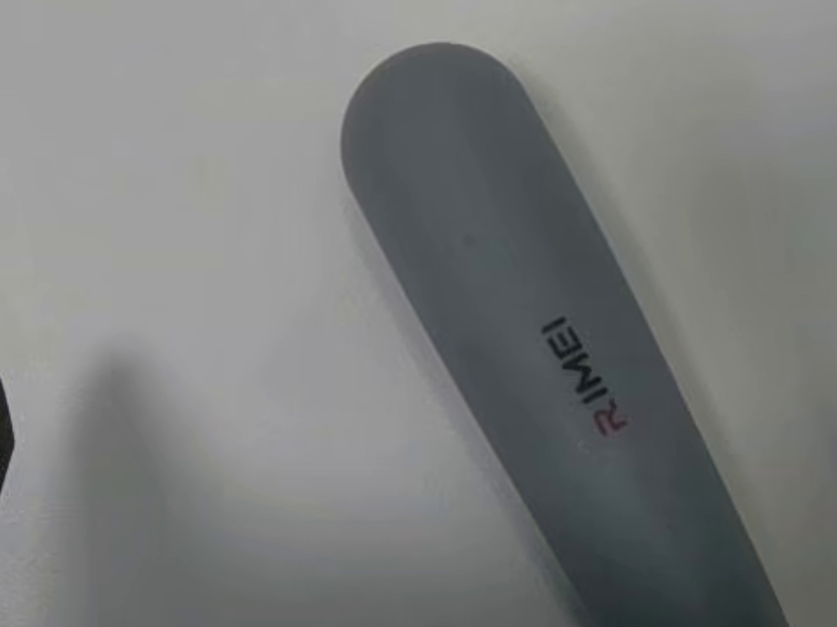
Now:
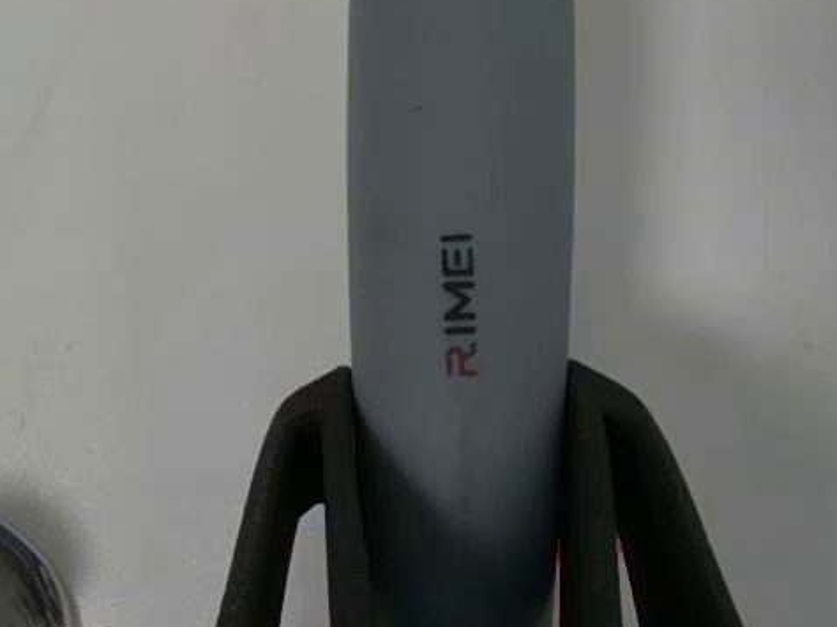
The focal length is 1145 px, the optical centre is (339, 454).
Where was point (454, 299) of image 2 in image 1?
moved
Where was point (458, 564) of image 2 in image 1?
moved
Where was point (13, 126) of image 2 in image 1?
out of view
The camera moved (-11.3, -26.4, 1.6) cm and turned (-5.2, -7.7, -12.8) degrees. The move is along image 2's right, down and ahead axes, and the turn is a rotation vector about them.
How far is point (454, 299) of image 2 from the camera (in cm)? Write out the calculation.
In image 1: it moved, so can't triangulate
Estimated depth: about 14.5 cm
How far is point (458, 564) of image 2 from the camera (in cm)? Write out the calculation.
In image 1: it moved, so can't triangulate
Estimated depth: about 15.1 cm
